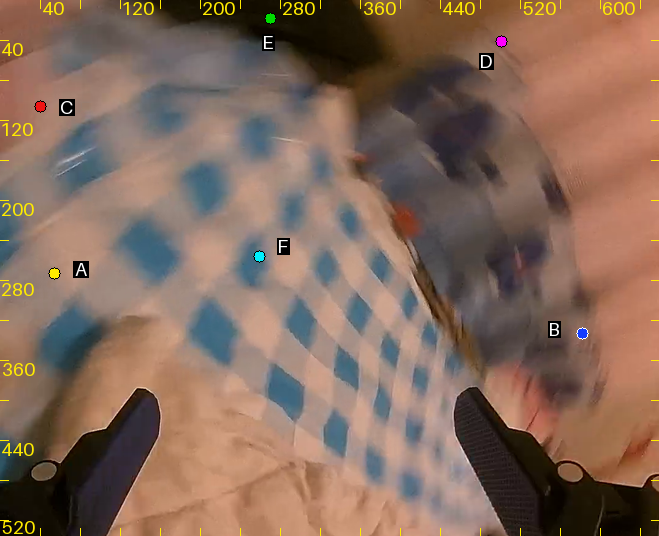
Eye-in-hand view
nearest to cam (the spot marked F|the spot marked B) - The spot marked F
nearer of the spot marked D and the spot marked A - The spot marked A
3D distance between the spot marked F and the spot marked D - 70 centimeters
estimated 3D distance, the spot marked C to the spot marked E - 37 centimeters
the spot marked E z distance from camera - 43 centimeters
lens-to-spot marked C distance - 16 centimeters
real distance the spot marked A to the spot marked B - 149 centimeters
